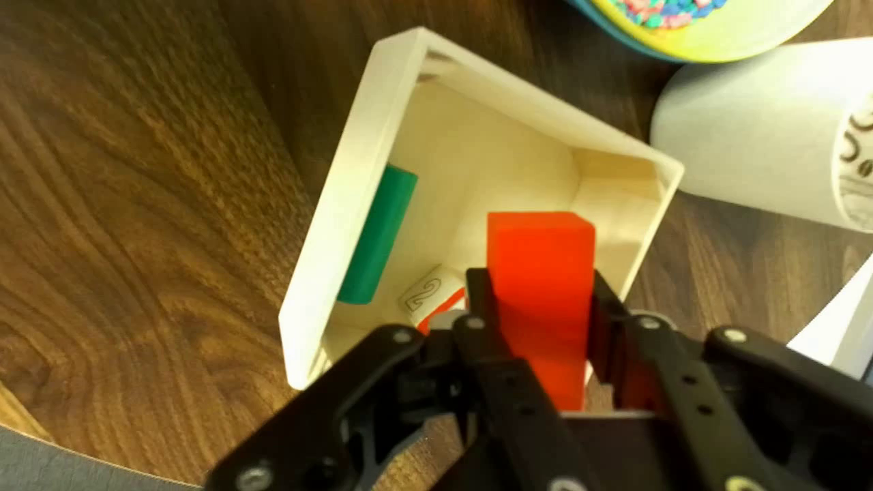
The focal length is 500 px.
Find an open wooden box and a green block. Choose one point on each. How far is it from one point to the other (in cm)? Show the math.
Open wooden box: pixel (340, 194), depth ≈ 19.6 cm
Green block: pixel (379, 236), depth ≈ 21.5 cm
Offset in the image plane ≈ 2.1 cm
Depth offset = 21.5 − 19.6 = 1.9 cm
Straight-line distance = √(offset in the image plane² + depth offset²) = √(2.1² + 1.9²) = 2.8 cm
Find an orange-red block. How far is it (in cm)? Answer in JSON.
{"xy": [543, 260], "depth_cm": 14.7}
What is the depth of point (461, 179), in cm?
24.5
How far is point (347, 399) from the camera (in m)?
0.097
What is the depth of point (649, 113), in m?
0.282
